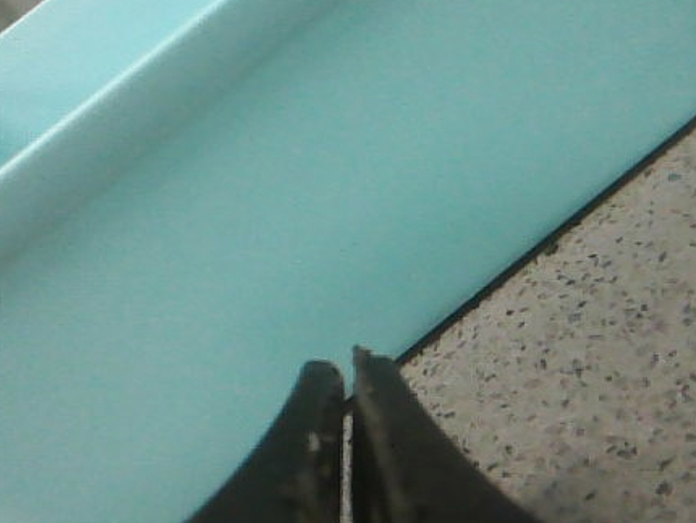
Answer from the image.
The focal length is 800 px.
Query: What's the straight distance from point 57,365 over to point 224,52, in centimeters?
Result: 7.5cm
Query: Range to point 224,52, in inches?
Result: 6.2in
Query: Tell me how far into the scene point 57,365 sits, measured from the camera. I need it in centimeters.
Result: 17.1cm
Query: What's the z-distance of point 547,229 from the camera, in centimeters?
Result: 20.8cm
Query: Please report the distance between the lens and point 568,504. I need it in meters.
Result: 0.158m
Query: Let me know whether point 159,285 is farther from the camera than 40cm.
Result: no
